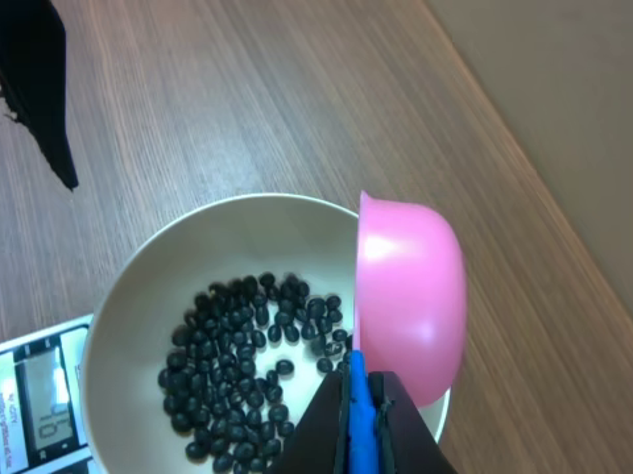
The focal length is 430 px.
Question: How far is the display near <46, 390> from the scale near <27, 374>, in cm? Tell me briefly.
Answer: About 1.5 centimetres.

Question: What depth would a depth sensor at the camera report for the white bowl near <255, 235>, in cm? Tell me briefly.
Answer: 25.2 centimetres from the camera.

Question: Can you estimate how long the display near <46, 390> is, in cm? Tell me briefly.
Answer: 4.9 centimetres or so.

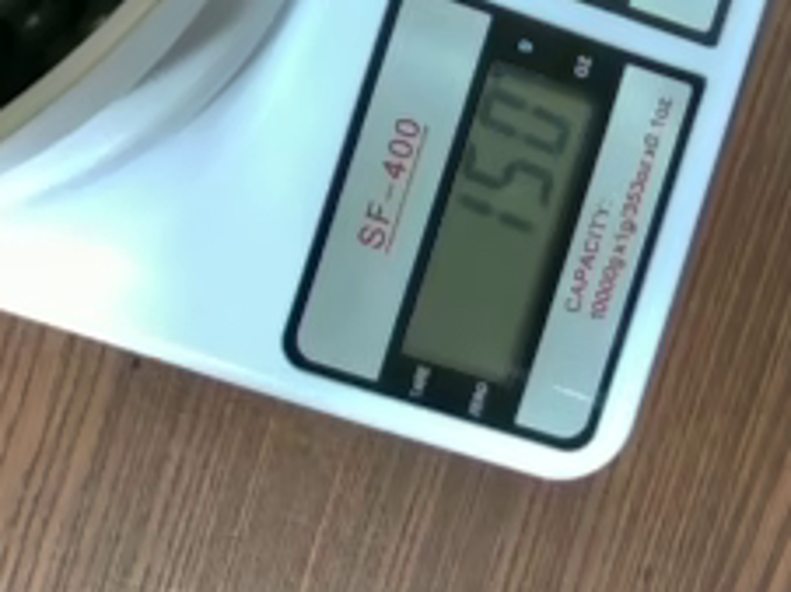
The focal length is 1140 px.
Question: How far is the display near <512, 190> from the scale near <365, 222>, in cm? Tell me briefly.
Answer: About 2.5 centimetres.

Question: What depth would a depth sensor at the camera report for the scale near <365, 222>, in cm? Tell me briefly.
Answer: 18.8 centimetres from the camera.

